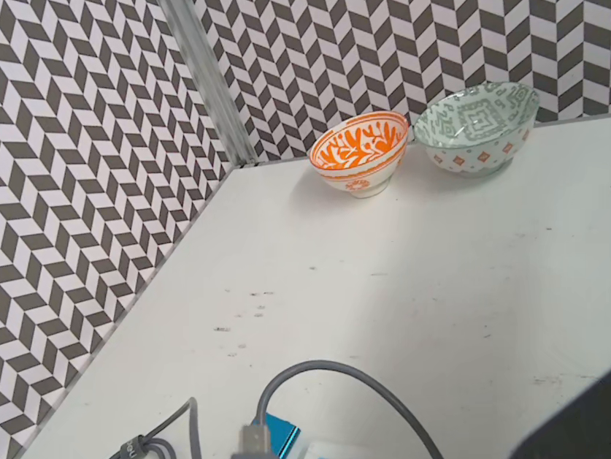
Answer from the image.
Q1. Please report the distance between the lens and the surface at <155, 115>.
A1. That's 66.1 cm.

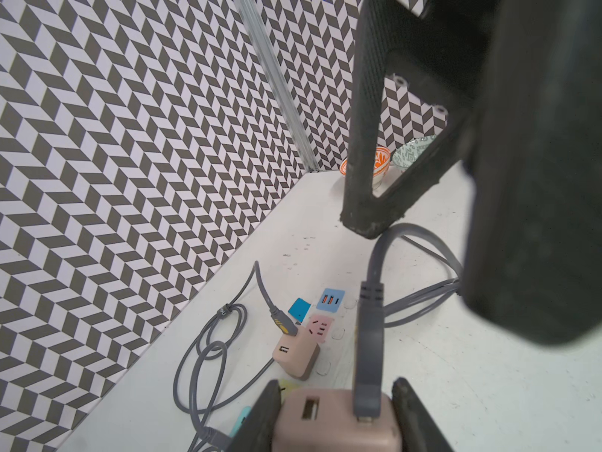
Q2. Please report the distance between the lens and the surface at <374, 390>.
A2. That's 6.6 cm.

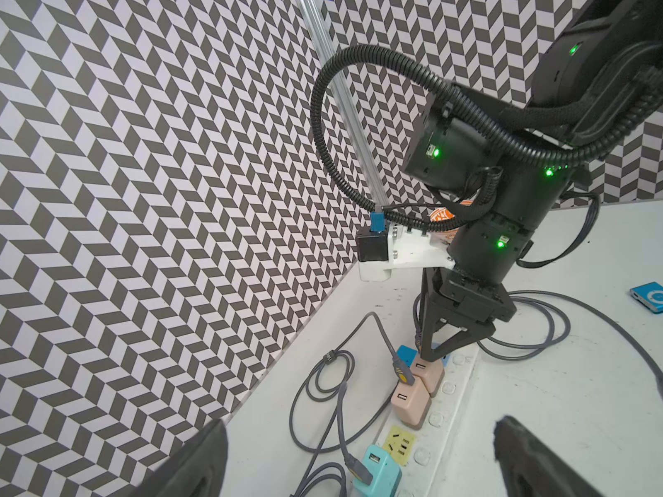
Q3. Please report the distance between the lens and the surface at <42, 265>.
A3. That's 37.1 cm.

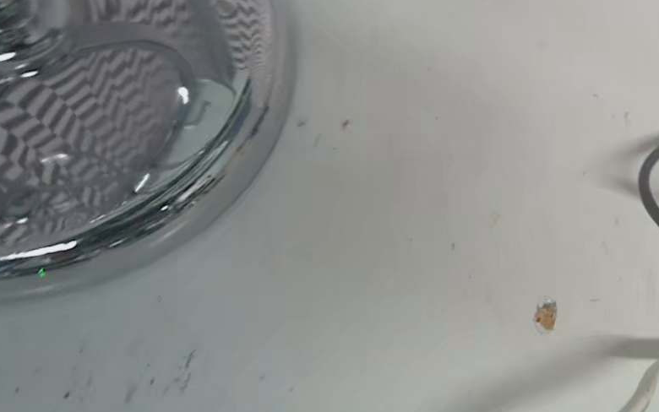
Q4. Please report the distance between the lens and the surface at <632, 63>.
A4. That's 25.4 cm.

